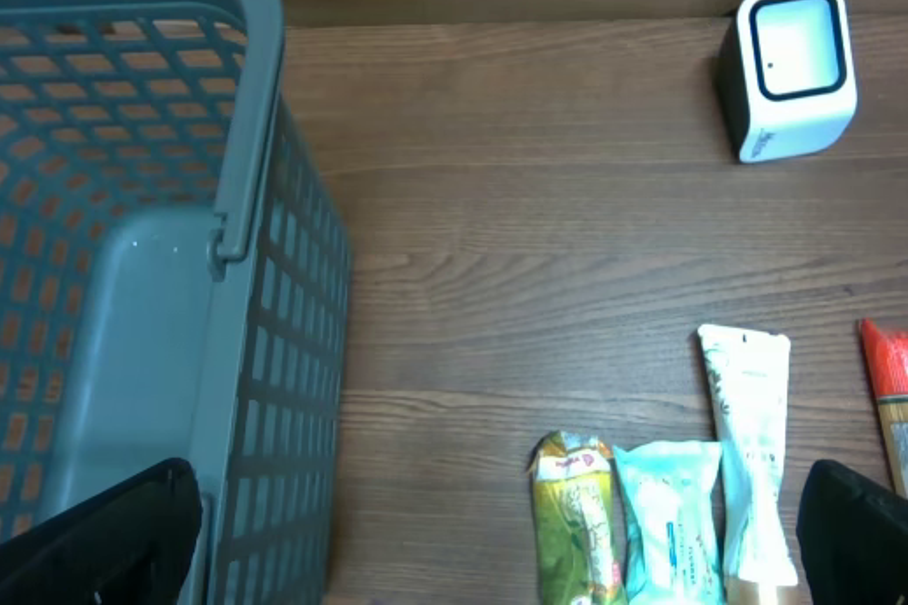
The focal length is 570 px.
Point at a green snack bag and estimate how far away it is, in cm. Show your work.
Pixel: (570, 467)
Opposite edges: (536, 522), (610, 516)
Size in the image = sqrt((610 - 536)**2 + (522 - 516)**2) = 74 px
Real size ~ 5.5 cm
Distance = focal length * real size / size in the image = 570 * 5.5 / 74 = 42.4 cm
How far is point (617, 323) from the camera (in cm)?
49.0
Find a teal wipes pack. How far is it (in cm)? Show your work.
Pixel: (668, 470)
Opposite edges: (626, 524), (712, 522)
Size in the image = sqrt((712 - 626)**2 + (524 - 522)**2) = 86 px
Real size ~ 6.2 cm
Distance = focal length * real size / size in the image = 570 * 6.2 / 86 = 41.1 cm
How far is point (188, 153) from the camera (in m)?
0.436
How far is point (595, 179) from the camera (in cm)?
52.9
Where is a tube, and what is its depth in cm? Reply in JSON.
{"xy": [745, 353], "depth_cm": 45.3}
